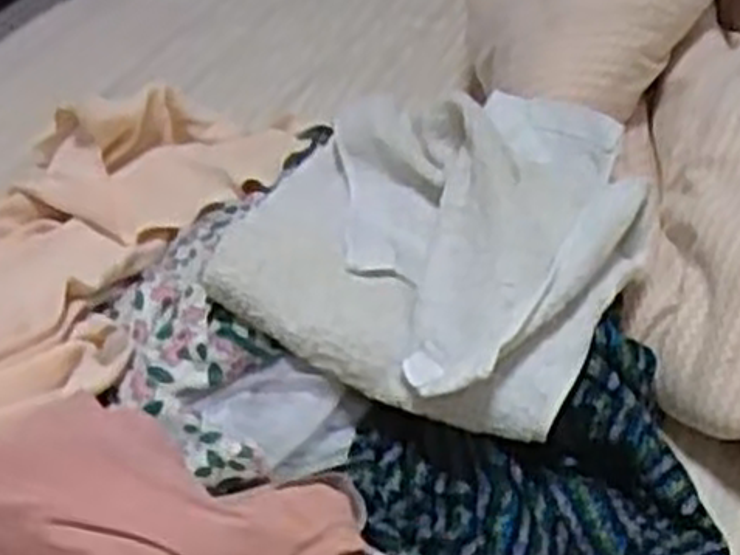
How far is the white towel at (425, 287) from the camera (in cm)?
74.0
